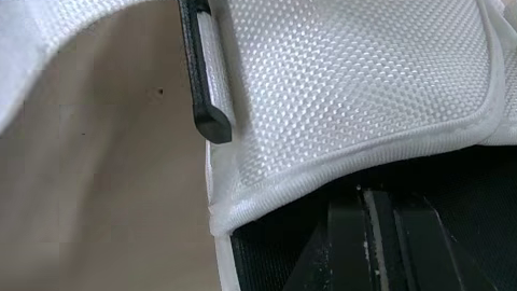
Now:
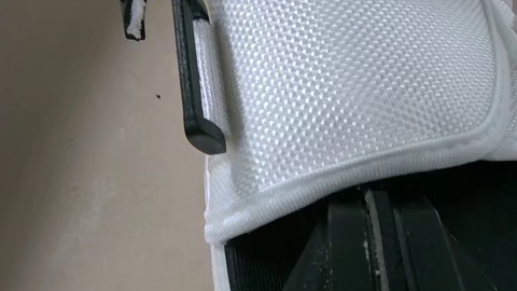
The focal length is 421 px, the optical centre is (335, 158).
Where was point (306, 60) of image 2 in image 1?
[308, 50]
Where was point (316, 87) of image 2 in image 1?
[319, 75]
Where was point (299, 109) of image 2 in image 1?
[303, 97]
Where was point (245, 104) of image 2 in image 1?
[249, 93]
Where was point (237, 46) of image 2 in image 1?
[240, 38]
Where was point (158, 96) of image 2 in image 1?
[161, 91]
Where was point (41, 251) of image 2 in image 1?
[46, 242]
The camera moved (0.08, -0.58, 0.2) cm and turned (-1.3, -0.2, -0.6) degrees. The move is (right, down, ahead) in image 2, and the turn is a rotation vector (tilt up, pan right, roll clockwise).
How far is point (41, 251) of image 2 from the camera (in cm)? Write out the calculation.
In image 1: (46, 242)
Lens distortion: small
With the camera's turn undone = (46, 242) rotated by (1.3, 0.2, 0.6) degrees = (49, 229)
Disparity in y = 229 - 251 = -22 px
Pixels from centre = 229 - 158 = 71 px
Depth = (focal length · move down - pixels from centre · move ahead) / disparity = (421 · (-0.58) - 71 · 0.2) / (-22) = (-244.18 - 14.2) / (-22) = -258.38 / (-22) = 11.7 cm
